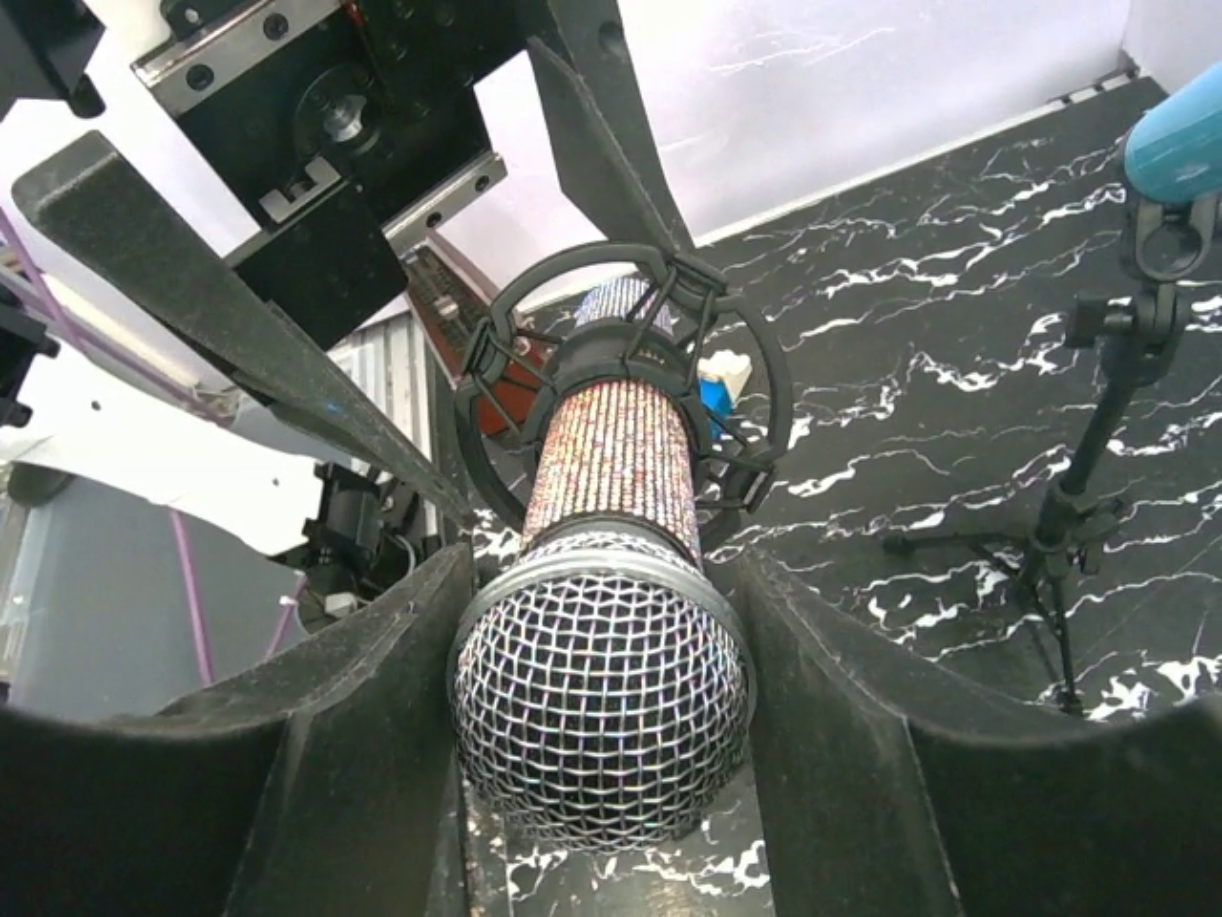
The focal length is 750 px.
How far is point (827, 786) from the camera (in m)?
0.086
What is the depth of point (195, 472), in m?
0.490
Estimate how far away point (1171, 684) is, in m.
0.458
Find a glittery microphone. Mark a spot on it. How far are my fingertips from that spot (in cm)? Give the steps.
Where the fingertips would meet: at (604, 566), depth ≈ 14.9 cm
Glittery microphone: at (600, 667), depth ≈ 10.9 cm
Ahead = object depth - fingertip depth = 10.9 - 14.9 = -4.0 cm
Right of the fingertips ≈ 0.0 cm
Down from the fingertips ≈ 1.0 cm
Total distance = √(ahead² + right² + down²) = √((-4.0)² + 0.0² + 1.0²) = 4.1 cm
